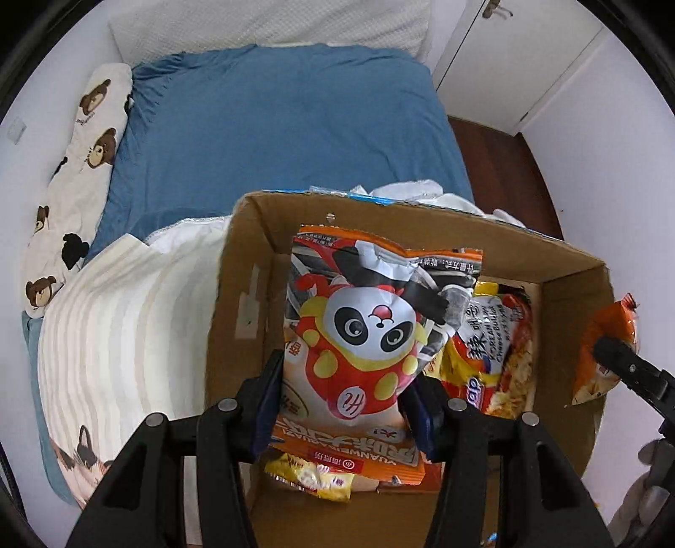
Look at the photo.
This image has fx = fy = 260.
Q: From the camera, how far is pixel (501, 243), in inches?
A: The camera is 6.5 inches from pixel (501, 243).
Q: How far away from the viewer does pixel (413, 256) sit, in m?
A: It's about 0.083 meters away.
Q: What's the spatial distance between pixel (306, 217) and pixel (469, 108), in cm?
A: My estimate is 188.5 centimeters.
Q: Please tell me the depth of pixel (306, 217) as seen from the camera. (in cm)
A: It's roughly 15.5 centimeters from the lens.
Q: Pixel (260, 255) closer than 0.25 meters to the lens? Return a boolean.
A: true
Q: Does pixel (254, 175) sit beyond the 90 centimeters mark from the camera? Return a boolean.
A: false
